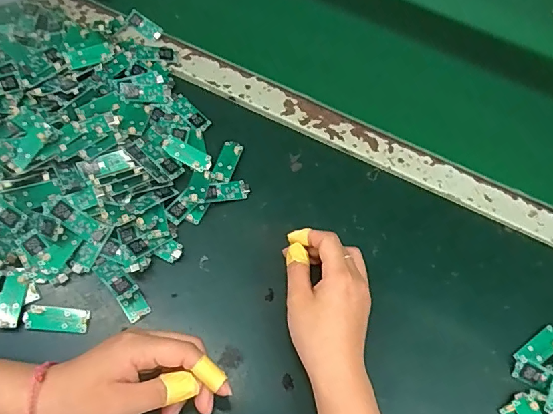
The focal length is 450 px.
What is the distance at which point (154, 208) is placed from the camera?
41.4 cm

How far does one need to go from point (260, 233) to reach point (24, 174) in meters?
0.217

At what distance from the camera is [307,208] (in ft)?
1.448

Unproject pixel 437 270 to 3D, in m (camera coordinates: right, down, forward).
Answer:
(0.152, 0.059, 0.432)

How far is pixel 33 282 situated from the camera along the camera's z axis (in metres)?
0.379

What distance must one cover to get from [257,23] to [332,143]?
237 mm

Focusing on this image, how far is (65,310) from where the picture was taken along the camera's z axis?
1.229 ft

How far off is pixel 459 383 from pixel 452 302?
7.0 cm

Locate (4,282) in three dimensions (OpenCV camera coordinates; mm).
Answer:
(-227, 63, 375)

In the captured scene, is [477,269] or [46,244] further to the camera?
[477,269]

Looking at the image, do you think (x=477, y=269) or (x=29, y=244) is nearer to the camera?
(x=29, y=244)

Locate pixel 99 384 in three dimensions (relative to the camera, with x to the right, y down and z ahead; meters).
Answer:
(-0.114, 0.115, 0.292)

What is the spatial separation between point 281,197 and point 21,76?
11.45 inches

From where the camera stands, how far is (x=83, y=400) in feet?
0.949

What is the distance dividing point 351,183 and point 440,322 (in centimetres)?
15.4

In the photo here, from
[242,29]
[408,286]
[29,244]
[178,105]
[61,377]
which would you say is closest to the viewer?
[61,377]

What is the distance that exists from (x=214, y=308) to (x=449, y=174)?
282 mm

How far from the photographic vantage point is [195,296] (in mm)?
396

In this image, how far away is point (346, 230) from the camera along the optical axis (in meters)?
0.439

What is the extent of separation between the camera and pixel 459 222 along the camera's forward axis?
458 millimetres

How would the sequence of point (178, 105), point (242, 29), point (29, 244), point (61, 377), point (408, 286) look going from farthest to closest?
point (242, 29) > point (178, 105) > point (408, 286) > point (29, 244) > point (61, 377)

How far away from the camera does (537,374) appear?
15.29 inches

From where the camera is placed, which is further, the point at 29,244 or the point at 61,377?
the point at 29,244
